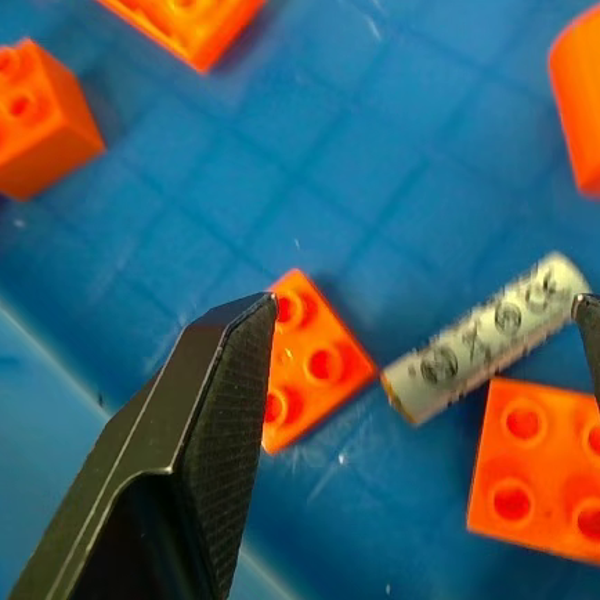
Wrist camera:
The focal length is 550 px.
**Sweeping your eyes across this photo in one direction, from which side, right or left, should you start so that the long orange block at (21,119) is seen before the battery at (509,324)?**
left

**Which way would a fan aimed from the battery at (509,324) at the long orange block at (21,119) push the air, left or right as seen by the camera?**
left

